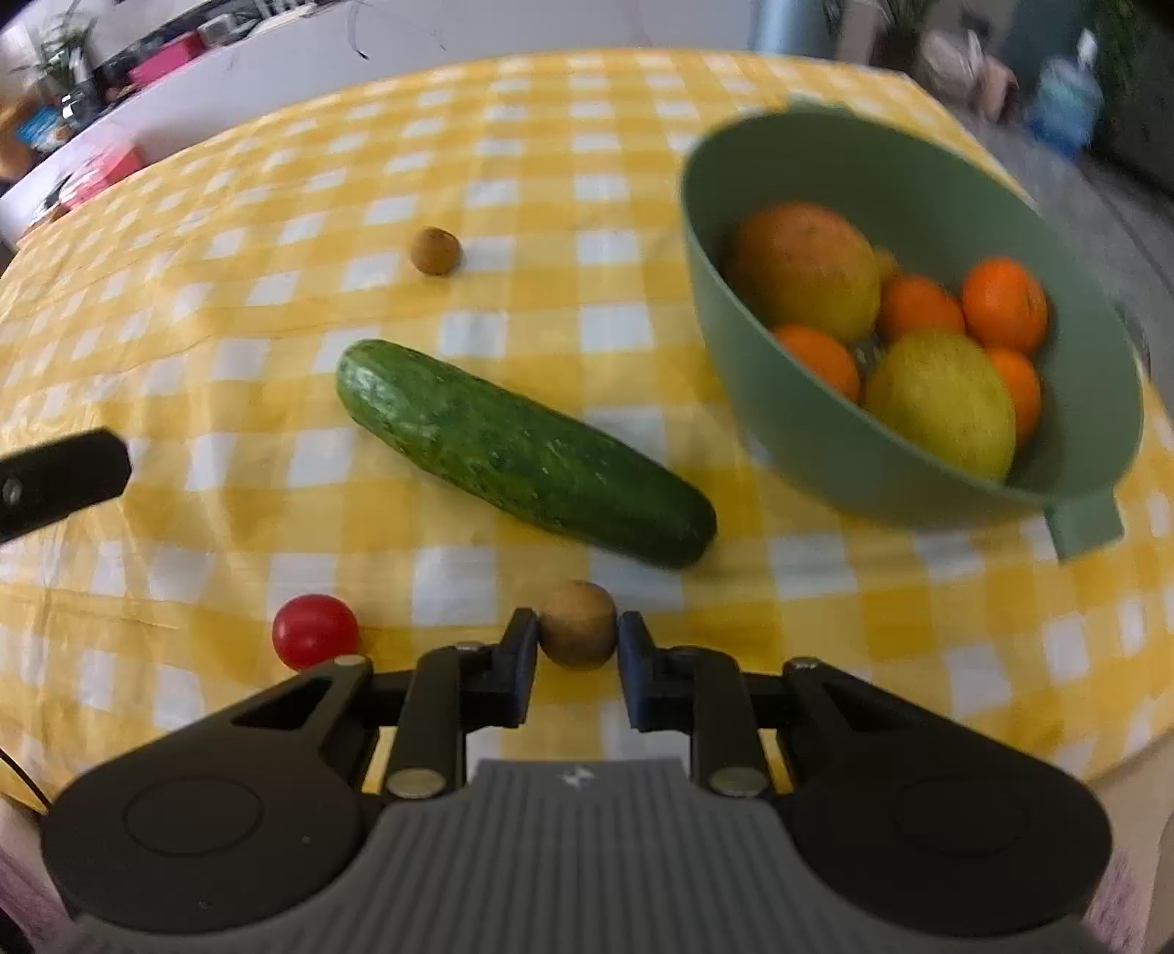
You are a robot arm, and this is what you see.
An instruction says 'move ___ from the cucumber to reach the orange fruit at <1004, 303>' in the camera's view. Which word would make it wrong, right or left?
Left.

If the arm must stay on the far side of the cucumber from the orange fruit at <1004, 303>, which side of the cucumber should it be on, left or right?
Left.

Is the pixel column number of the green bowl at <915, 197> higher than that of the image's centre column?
Yes.

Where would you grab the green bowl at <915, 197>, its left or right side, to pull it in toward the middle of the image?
Left.

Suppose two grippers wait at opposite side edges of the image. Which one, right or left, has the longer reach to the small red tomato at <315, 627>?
Right.

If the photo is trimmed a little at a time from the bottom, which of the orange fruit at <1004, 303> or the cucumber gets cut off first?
The cucumber.

